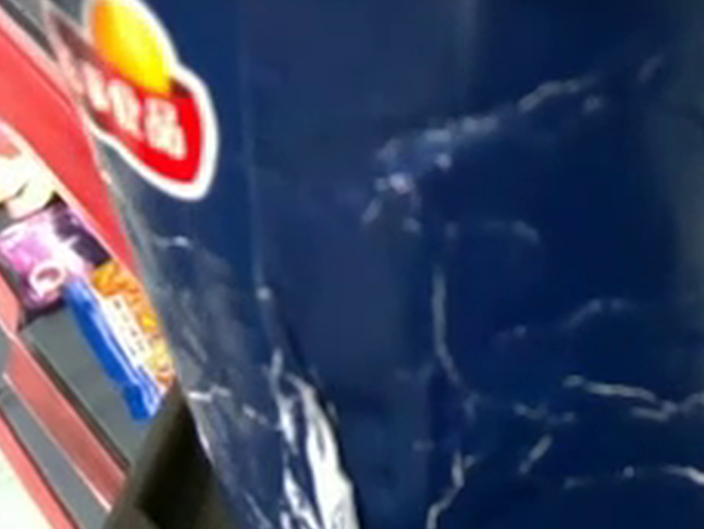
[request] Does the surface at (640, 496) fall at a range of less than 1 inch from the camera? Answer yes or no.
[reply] No
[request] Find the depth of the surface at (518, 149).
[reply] The camera is 1.8 inches from the surface at (518, 149).
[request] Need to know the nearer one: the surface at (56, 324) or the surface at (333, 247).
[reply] The nearer one is the surface at (333, 247).
